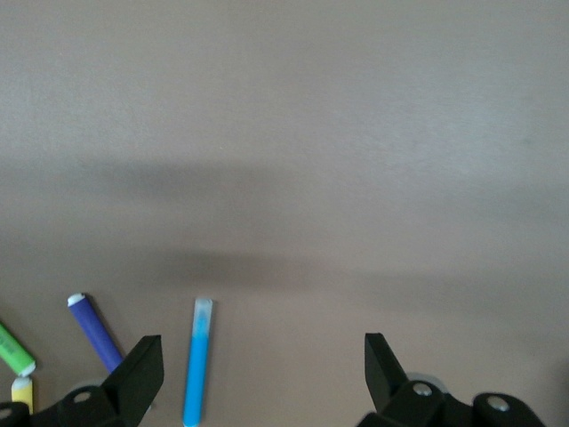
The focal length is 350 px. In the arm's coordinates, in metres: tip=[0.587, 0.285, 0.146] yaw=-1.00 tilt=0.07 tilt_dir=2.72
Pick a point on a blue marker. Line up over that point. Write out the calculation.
Blue marker: pixel (197, 360)
Going straight down, the gripper lands at: (282, 256)
Gap right in the image ≈ -0.080 m
Gap up in the image ≈ -0.097 m
Image right, in the arm's axes = (cos(yaw), sin(yaw)) = (cos(-1.00), sin(-1.00)) = (0.540, -0.841)
Image up, in the arm's axes = (-sin(yaw), cos(yaw)) = (0.841, 0.540)
Move = gap right × image right + gap up × image up = -0.080 × (0.540, -0.841) + (-0.097) × (0.841, 0.540) = (-0.125, 0.015) m
Target = tip + move = (0.587, 0.285) + (-0.125, 0.015) = (0.462, 0.300) m
Length of the move = √((-0.125)² + 0.015²) = 0.126 m
Already lined up (within 0.02 m)? 0.126 ≥ 0.02, so no
